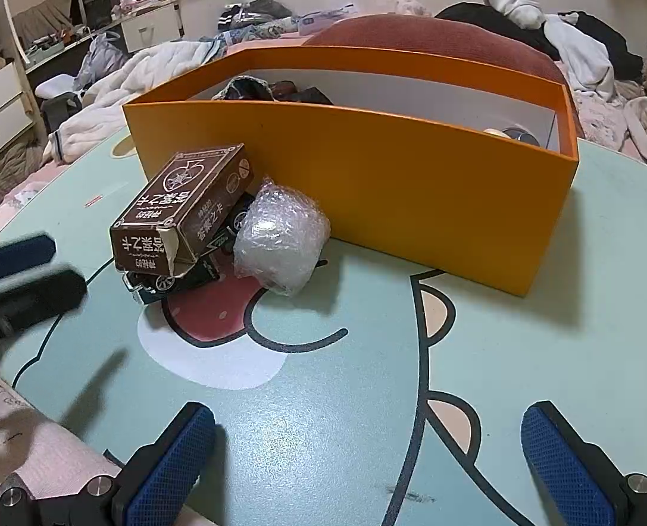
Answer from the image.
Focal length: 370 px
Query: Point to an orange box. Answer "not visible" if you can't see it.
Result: (368, 165)
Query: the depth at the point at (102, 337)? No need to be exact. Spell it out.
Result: fifteen centimetres
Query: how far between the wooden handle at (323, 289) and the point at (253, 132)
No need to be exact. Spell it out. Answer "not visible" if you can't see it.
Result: not visible
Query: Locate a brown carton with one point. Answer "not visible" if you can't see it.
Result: (183, 212)
